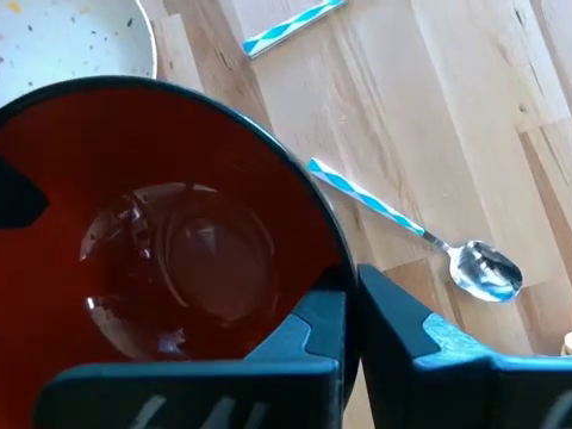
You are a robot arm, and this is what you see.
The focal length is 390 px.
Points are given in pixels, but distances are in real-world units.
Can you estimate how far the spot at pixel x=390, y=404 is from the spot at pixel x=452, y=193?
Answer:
0.249 m
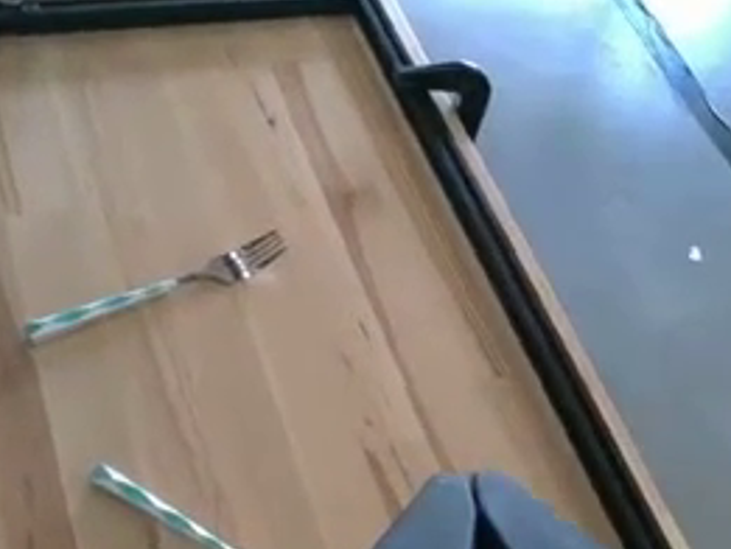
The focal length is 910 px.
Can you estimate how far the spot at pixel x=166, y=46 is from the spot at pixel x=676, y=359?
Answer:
1.350 m
